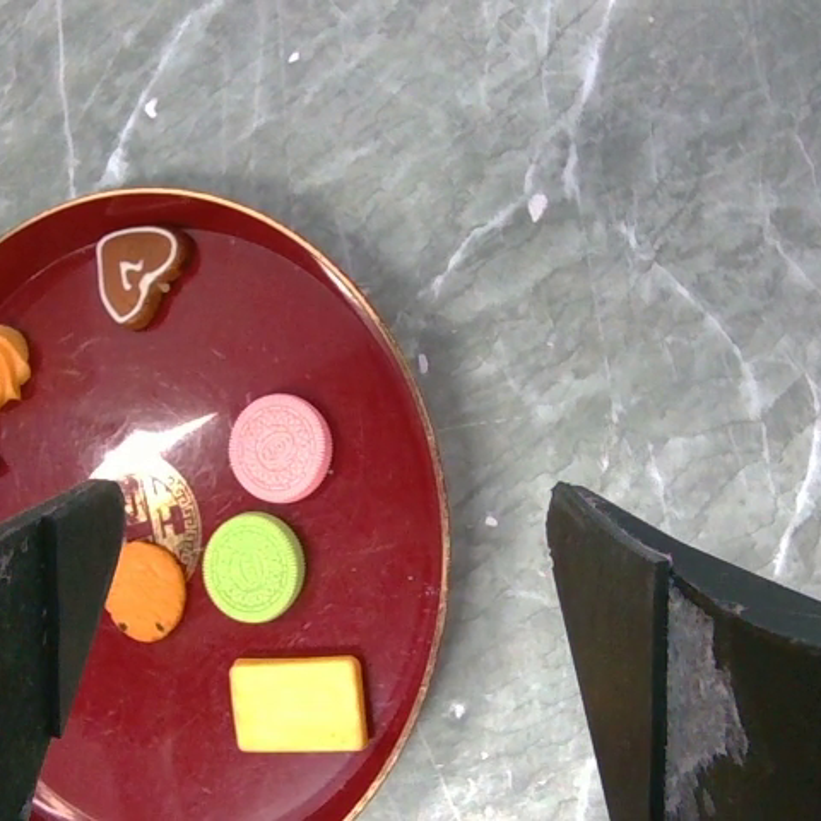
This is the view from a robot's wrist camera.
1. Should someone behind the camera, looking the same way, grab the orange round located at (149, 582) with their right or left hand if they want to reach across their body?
Right
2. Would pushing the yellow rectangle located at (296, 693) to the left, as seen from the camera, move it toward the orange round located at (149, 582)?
Yes
